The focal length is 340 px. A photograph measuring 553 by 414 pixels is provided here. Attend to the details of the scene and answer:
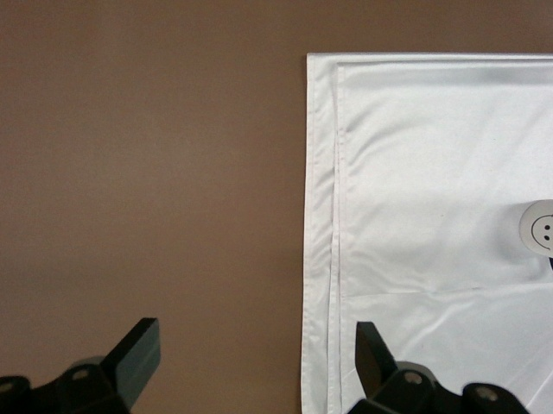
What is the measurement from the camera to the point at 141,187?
507 mm

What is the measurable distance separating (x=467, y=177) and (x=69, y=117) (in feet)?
2.004

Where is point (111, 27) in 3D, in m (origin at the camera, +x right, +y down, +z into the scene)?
(-0.246, -0.270, 0.487)

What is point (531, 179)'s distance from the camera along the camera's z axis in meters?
0.515

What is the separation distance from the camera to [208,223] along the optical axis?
0.514 metres

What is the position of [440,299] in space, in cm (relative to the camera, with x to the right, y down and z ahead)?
(25.6, 14.2, 52.9)

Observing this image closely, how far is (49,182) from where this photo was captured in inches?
19.81

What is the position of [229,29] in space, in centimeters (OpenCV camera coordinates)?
(-7.3, -26.8, 49.1)

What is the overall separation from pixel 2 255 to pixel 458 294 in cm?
71.4

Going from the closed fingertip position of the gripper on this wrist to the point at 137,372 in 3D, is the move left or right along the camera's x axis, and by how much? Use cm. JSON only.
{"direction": "left", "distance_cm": 4.5}

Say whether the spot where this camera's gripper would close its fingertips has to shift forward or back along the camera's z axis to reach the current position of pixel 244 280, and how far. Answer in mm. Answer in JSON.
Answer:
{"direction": "forward", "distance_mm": 358}

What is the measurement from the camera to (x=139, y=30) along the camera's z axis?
0.489 meters

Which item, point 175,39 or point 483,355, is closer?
point 175,39

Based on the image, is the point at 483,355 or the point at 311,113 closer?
the point at 311,113

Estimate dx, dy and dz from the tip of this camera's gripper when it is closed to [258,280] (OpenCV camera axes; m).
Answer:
(-0.021, 0.047, 0.358)

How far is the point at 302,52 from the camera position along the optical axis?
1.624 ft

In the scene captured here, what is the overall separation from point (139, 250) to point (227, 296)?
0.153 metres

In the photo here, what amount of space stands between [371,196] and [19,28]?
0.573m

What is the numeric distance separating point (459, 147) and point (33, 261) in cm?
67.8

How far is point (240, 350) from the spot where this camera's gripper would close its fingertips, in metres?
0.404

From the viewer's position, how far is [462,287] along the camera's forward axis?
1.732 ft

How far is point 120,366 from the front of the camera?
0.377ft

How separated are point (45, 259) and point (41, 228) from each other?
4.7 cm

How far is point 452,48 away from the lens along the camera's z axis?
498 mm
